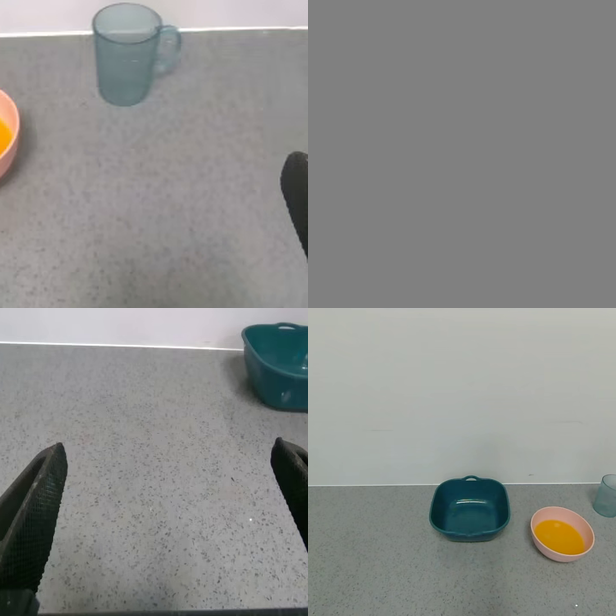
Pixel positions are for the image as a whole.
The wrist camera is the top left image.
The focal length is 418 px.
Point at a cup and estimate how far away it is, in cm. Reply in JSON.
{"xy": [126, 53], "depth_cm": 48.9}
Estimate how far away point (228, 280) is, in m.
0.426
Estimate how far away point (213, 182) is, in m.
0.498
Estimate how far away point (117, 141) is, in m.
0.538
